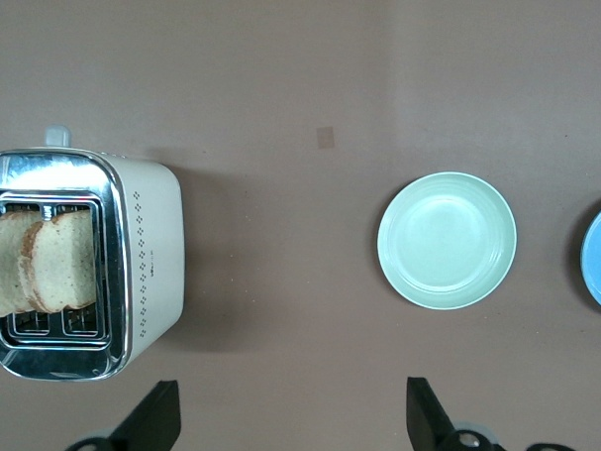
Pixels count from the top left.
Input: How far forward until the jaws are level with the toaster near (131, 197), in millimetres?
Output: 253mm
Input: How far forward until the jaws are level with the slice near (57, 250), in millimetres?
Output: 218mm
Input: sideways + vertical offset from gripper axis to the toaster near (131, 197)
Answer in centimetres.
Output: Left 19.2cm; up 8.8cm
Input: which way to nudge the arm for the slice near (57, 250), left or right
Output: Left
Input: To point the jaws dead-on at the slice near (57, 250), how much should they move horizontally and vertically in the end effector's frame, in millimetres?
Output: Left 251mm; up 35mm
